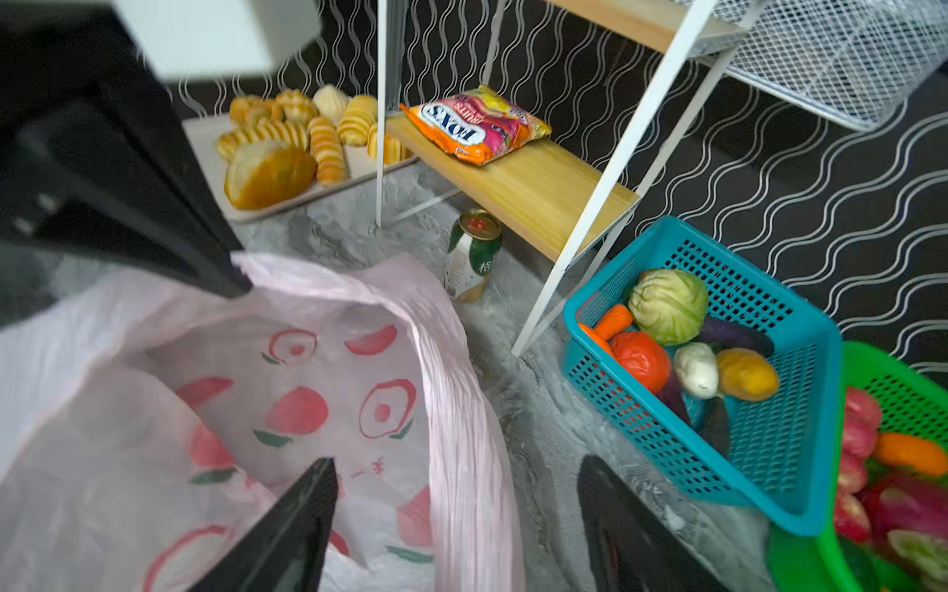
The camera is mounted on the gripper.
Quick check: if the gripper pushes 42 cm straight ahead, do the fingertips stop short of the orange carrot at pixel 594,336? nope
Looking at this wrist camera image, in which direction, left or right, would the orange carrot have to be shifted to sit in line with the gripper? left
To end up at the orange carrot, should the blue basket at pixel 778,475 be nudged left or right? left
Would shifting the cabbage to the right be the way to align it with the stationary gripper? nope
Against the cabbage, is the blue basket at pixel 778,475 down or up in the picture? down
